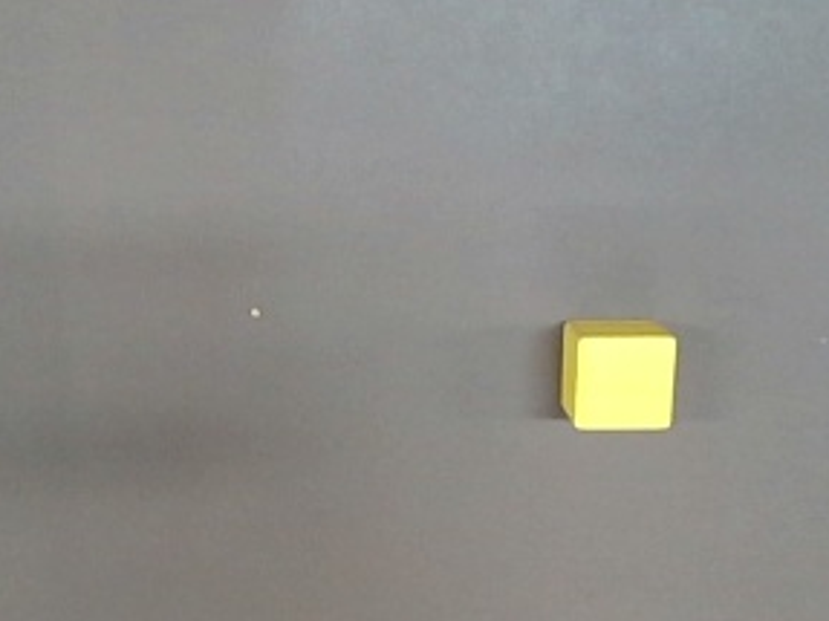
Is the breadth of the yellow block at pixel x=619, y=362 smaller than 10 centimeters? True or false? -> true
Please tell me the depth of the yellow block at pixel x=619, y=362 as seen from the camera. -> 56.7 centimeters
